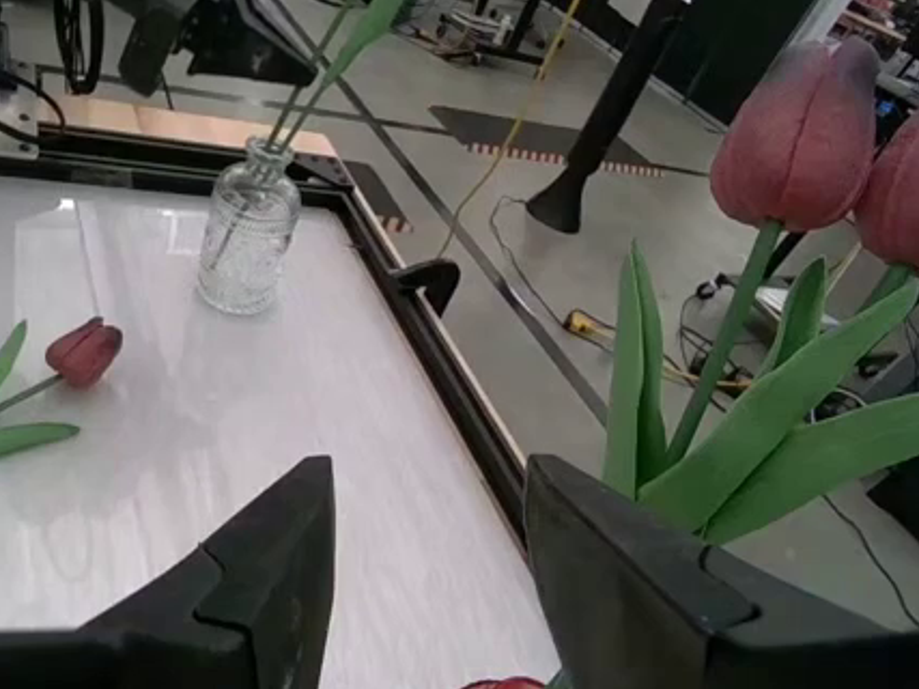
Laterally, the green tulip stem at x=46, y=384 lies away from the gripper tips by 21.1 centimetres to the left.
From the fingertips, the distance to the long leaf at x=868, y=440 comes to 12.8 centimetres.
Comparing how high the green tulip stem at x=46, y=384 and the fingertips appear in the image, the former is higher.
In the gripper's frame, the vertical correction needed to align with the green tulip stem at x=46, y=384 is 10.5 centimetres down.
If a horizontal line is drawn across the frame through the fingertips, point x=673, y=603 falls below it.
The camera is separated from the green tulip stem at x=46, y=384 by 43.1 centimetres.
